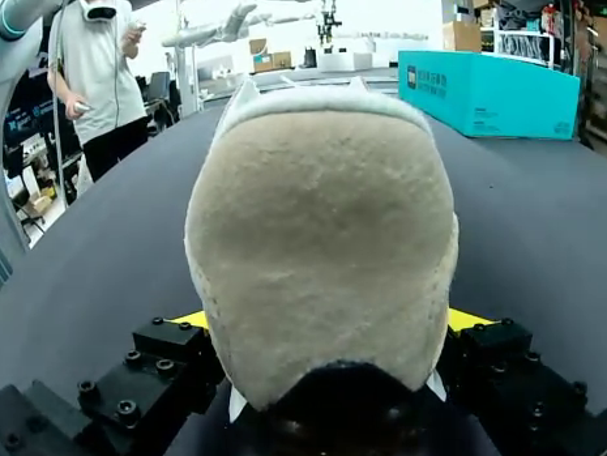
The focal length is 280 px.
Which of the surface at (404, 228) and the surface at (154, 149) is at the greater distance from the camera? The farther one is the surface at (154, 149).
Is the shoe at (323, 225) more in the foreground than the surface at (158, 224)? Reply YES or NO. YES.
Between the surface at (418, 37) and the surface at (209, 116), which is further from where the shot was taken? The surface at (418, 37) is further.
In this image, is the surface at (479, 114) over 80 cm away from the camera? Reply YES or NO. NO.
At what distance from the camera does the surface at (431, 72) appear? Answer in centimeters. Close to 43.2 cm.
